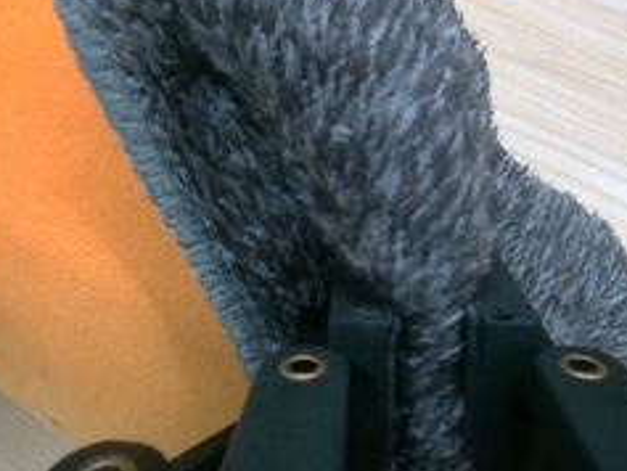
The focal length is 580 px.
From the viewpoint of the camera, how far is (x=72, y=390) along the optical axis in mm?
95

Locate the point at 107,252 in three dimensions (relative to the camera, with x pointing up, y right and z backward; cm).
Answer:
(-0.3, -3.1, -9.0)

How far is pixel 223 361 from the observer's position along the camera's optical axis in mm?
92

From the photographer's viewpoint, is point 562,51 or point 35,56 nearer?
point 35,56

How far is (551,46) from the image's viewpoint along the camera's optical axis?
26.8 cm

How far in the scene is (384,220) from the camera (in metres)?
0.076

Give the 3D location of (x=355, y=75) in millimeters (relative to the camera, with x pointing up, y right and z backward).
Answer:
(20, 5, -72)

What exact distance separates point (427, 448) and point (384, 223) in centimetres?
3.2

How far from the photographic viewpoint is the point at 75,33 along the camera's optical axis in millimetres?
79

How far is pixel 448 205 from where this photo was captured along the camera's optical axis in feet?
0.250

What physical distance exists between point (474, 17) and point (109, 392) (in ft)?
0.822

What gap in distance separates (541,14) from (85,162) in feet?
0.854

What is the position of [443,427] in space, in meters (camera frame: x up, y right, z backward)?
(-0.027, 0.018, -0.079)

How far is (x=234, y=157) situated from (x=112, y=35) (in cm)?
2.2

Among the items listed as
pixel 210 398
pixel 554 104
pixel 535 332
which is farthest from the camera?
pixel 554 104

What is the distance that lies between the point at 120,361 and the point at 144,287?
0.013 m

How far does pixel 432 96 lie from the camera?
75 mm

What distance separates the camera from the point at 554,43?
0.269 m

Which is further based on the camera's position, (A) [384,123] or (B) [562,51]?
(B) [562,51]

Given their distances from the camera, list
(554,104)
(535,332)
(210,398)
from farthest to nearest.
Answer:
(554,104), (210,398), (535,332)

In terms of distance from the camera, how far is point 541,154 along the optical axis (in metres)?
0.235

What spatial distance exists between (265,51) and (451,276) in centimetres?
3.8

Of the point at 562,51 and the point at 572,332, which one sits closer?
the point at 572,332
